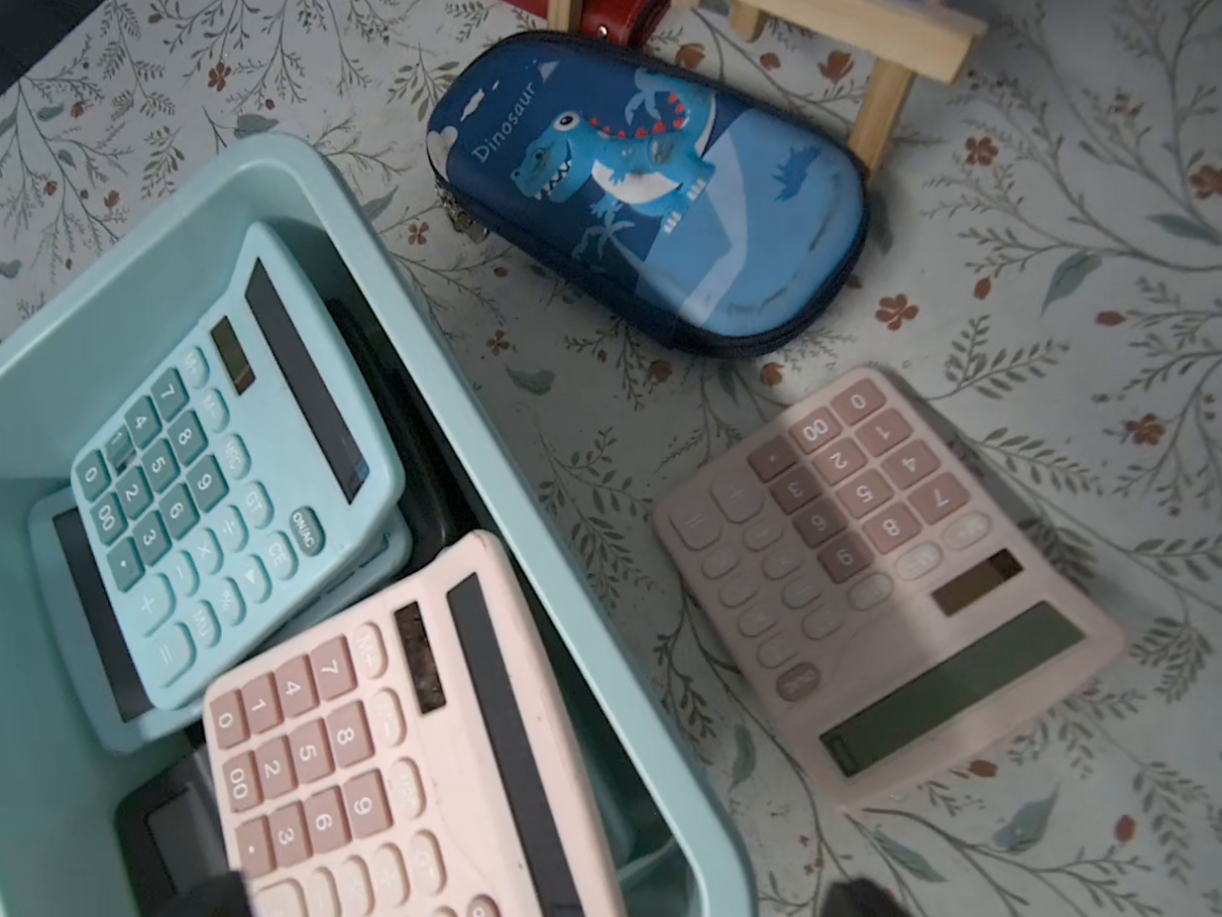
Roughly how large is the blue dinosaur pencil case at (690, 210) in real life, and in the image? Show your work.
Actual size: about 22.2 cm
Edges: (452, 85), (839, 288)
Size in the image = sqrt((839 - 452)^2 + (288 - 85)^2) = 437 px
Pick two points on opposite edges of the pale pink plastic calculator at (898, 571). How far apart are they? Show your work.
Actual size: about 12.0 cm
Edges: (745, 675), (995, 507)
Size in the image = sqrt((995 - 745)^2 + (675 - 507)^2) = 301 px
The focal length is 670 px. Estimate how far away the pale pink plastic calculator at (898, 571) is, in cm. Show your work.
Depth = focal length * actual size / size in the image = 670 * 12.0 / 301 = 26.7 cm
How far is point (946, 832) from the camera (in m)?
0.279
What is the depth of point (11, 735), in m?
0.240
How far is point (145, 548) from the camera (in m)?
0.265
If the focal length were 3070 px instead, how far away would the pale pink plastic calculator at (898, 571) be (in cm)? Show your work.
Depth = focal length * actual size / size in the image = 3070 * 12.0 / 301 = 122.4 cm
